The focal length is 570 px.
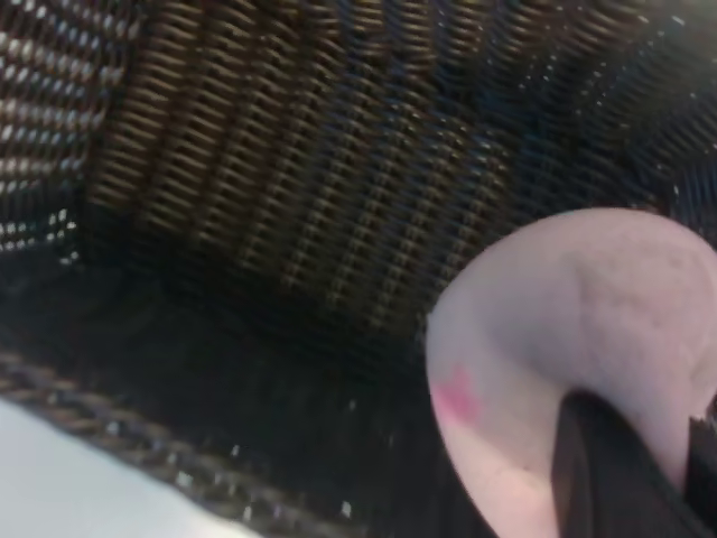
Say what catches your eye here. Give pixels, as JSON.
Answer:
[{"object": "peach", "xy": [571, 349]}]

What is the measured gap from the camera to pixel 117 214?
30.0 centimetres

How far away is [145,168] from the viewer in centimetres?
30.1

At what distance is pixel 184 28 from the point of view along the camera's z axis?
28.8cm

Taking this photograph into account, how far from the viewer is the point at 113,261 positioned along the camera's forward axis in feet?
0.983

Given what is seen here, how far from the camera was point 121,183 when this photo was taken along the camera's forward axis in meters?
0.302
